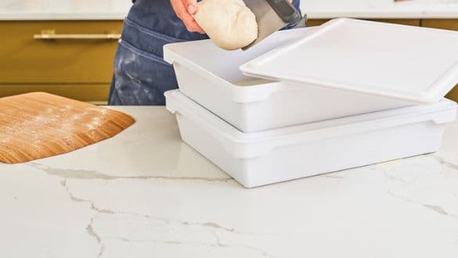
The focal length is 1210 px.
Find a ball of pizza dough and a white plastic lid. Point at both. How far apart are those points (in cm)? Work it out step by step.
Ball of pizza dough: at (227, 21), depth ≈ 199.7 cm
White plastic lid: at (376, 58), depth ≈ 195.3 cm
Difference in the image plane ≈ 25.1 cm
Depth difference = 199.7 - 195.3 = 4.4 cm
Distance = √(difference in the image plane² + depth difference²) = √(25.1² + 4.4²) = 25.5 cm
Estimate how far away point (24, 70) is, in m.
3.419
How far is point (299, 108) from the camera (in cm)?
193.1
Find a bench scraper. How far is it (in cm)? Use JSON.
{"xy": [271, 11], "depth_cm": 205.1}
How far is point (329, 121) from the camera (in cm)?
197.0
